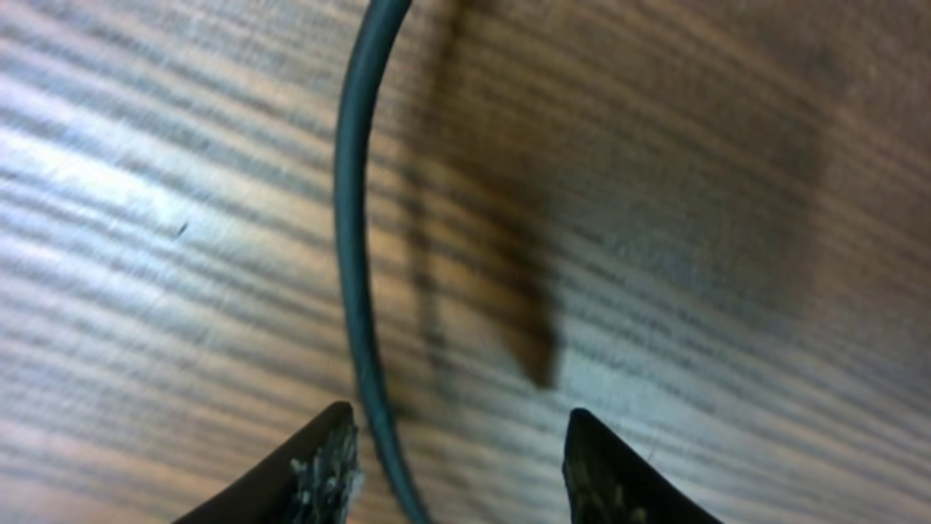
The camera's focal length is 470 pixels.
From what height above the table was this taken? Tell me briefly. The camera is 0.076 meters above the table.
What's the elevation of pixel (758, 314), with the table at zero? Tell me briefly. Pixel (758, 314) is 0.000 meters above the table.
